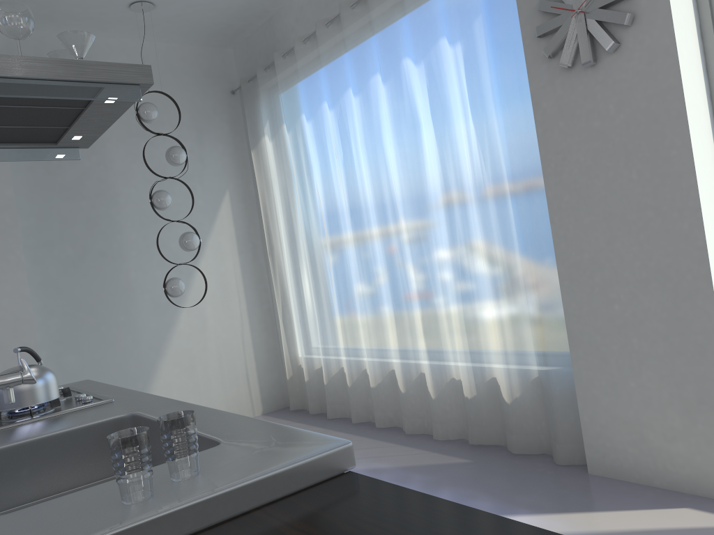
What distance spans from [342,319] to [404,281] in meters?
0.79

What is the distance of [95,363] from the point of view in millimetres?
4981

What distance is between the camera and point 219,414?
1707mm

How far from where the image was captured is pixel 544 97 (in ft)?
10.3

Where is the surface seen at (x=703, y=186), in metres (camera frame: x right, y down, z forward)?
(1.48, -0.35, 2.64)

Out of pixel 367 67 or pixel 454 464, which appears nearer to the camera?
pixel 454 464

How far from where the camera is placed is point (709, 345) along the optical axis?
2.66m

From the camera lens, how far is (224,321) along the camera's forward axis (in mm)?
5673

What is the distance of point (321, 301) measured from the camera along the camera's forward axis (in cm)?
514

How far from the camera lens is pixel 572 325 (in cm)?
319

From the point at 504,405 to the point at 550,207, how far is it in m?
1.24

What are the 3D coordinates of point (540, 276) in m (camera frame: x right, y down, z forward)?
(1.00, 0.05, 3.35)

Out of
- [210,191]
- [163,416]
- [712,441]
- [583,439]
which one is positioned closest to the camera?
[163,416]

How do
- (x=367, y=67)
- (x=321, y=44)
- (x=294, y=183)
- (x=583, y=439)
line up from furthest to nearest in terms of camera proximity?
(x=294, y=183) > (x=321, y=44) > (x=367, y=67) > (x=583, y=439)

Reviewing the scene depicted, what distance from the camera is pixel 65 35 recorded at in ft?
7.48

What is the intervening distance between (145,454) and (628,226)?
248 cm

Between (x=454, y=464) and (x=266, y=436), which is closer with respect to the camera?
(x=266, y=436)

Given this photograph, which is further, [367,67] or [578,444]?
[367,67]

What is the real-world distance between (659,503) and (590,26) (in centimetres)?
219

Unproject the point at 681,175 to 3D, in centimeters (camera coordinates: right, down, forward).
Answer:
(140, -40, 266)

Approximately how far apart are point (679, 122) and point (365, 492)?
2.29 metres

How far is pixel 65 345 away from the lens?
191 inches

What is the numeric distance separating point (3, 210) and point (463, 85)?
2.97 metres
